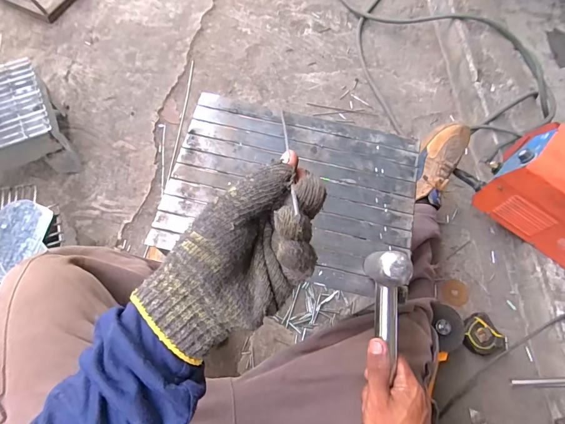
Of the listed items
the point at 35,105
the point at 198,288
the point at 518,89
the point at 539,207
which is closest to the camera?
the point at 198,288

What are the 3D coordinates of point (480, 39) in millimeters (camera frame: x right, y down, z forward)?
(564, -491, 1017)

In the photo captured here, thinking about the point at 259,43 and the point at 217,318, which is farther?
the point at 259,43

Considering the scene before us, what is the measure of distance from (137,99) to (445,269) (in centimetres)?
95.5

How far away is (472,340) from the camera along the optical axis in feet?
2.571

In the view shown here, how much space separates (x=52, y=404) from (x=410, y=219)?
437mm

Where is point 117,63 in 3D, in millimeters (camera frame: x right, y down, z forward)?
(-497, -448, 1079)

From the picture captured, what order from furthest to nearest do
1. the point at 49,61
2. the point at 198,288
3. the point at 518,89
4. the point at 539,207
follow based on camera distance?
1. the point at 49,61
2. the point at 518,89
3. the point at 539,207
4. the point at 198,288

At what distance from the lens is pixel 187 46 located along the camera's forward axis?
1116 millimetres

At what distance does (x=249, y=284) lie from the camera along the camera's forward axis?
0.255 metres

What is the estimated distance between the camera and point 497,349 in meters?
0.781

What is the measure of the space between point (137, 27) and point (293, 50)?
506 mm

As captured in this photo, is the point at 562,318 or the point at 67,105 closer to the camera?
the point at 562,318

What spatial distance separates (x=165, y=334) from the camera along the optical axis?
23.3cm

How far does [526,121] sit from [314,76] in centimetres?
58.3

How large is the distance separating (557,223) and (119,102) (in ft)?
3.657

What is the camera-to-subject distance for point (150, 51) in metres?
1.101

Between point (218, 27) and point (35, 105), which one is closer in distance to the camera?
point (35, 105)

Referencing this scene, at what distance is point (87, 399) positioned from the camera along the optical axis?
221 millimetres

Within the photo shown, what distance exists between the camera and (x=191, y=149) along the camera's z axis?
1.718 ft

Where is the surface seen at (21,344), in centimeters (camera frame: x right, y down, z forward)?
(-23.9, 12.2, 32.7)

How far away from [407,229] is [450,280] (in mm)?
472

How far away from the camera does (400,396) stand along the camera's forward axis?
37.1 cm
